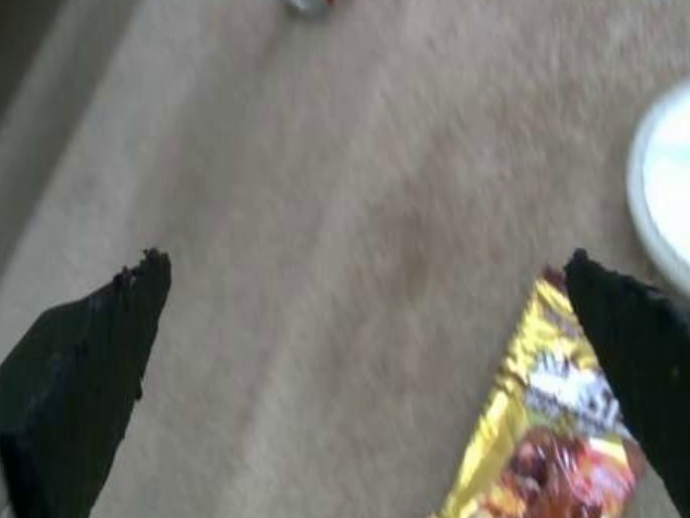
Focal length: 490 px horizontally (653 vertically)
Would you say pixel (505,394) lies more than 400 millimetres from where the camera is? (yes/no) -> No
Which is nearest the camera out of pixel (527,412) and pixel (297,493)? -> Pixel (527,412)
Would you say pixel (502,118) is behind pixel (89,0), depth-wise, from the camera's view? (yes/no) -> No
